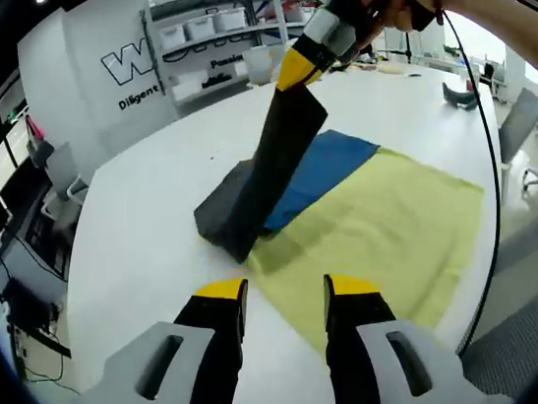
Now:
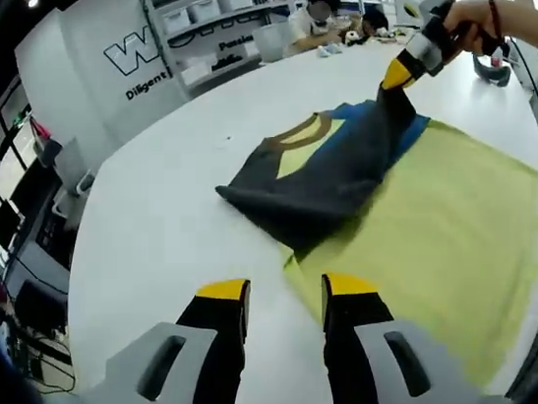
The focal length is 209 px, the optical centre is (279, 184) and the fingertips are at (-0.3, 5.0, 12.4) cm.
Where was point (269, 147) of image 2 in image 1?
[243, 169]
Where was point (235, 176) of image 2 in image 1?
[215, 190]
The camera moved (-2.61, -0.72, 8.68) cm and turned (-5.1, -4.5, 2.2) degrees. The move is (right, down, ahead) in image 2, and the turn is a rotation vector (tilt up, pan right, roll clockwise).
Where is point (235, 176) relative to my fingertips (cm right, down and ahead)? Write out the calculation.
Match in image 1: (215, 190)
Lens distortion: small
Without the rotation = (215, 190) rotated by (5.1, 4.5, -2.2) degrees = (232, 174)
Shift in x = 232 − 235 = -3 px, too small to triangulate
Estimated depth ≈ 31.0 cm
Right of the camera = (x − centre x) × depth / focal length = (235 − 279) × 31.0 / 209 = -6.5 cm
Down from the camera = (y − centre y) × depth / focal length = (176 − 184) × 31.0 / 209 = -1.2 cm
Offset = (right, down, depth) − fingertips = (-6.5, -1.2, 31.0) − (-0.3, 5.0, 12.4) = (-6.2, -6.2, 18.6) cm
Would closing now pinch that exact spot? no
